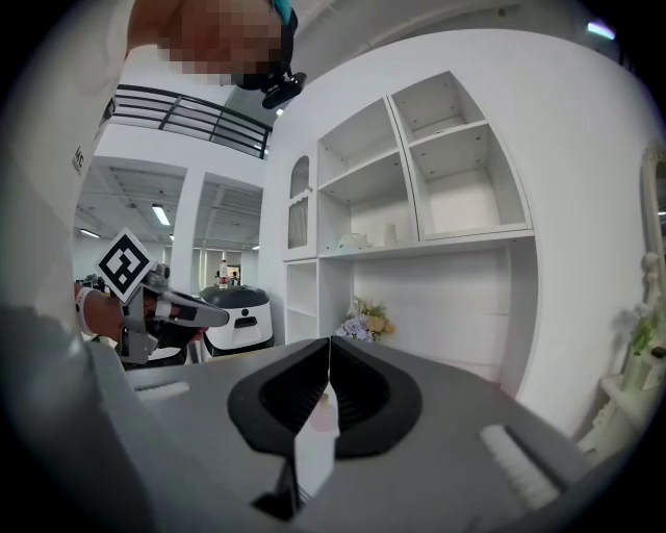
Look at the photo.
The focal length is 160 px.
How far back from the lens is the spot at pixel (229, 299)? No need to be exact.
approximately 47in

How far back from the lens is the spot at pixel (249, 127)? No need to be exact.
approximately 89in

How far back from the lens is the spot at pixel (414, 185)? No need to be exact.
approximately 19in

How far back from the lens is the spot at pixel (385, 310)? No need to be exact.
approximately 31in

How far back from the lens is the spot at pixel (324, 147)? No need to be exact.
approximately 35in

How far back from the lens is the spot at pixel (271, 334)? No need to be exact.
approximately 56in

